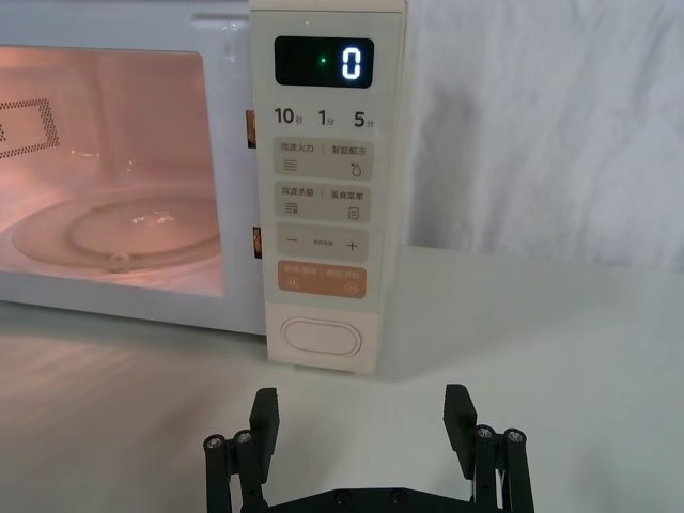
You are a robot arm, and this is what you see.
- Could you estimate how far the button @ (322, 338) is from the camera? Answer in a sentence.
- Relative to the camera, the button @ (322, 338) sits at a depth of 11.7 inches.
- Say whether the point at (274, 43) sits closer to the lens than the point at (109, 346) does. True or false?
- true
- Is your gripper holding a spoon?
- No
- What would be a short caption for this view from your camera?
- Robot gripper facing a white microwave
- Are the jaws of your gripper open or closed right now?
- Open
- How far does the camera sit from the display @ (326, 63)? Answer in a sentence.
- In camera coordinates, the display @ (326, 63) has a depth of 8.7 inches.
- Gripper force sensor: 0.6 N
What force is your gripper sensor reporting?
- My gripper force sensor reads 0.6 N.
